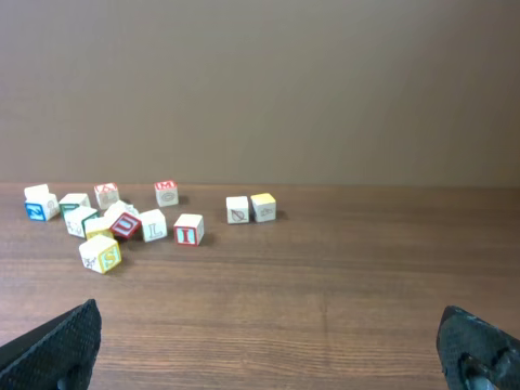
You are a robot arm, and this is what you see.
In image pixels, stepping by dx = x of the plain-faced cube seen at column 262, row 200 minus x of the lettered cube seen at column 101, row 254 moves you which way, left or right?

right

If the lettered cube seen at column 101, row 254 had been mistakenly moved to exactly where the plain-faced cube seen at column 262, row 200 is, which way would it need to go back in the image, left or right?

left

